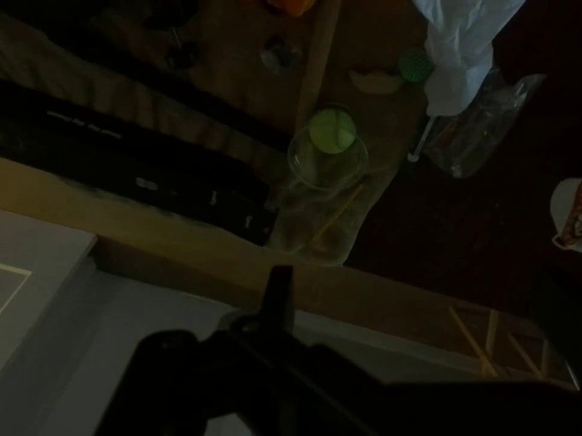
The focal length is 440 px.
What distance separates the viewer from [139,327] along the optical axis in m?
2.038

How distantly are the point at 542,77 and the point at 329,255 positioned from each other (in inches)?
16.69

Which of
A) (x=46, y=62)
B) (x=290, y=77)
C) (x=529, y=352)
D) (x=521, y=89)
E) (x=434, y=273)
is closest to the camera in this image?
(x=521, y=89)

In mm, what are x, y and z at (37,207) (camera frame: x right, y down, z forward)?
(-1021, -42, 1904)

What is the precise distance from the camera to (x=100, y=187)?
2.218 feet

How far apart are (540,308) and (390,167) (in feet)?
1.674

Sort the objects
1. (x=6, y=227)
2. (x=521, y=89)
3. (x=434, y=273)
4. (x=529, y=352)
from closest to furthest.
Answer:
1. (x=521, y=89)
2. (x=434, y=273)
3. (x=529, y=352)
4. (x=6, y=227)

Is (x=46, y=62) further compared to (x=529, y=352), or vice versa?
(x=529, y=352)

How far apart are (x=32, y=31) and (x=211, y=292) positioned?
5.312 feet

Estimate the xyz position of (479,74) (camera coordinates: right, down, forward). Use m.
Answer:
(0.213, -0.163, 0.488)

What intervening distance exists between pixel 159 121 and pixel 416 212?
16.17 inches

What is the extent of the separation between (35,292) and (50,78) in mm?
1371

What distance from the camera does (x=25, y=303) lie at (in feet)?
5.677

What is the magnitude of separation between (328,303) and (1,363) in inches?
47.71

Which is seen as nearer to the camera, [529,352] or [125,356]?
[529,352]

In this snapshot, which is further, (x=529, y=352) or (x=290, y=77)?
(x=529, y=352)

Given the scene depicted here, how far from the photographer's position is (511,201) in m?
0.655

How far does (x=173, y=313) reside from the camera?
2.106m

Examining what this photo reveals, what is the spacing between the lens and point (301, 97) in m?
0.580

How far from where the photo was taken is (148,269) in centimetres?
206.6

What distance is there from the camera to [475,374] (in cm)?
206.2

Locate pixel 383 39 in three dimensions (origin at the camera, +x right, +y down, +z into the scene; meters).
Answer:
(0.109, -0.211, 0.517)

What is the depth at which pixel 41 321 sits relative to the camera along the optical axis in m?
1.749
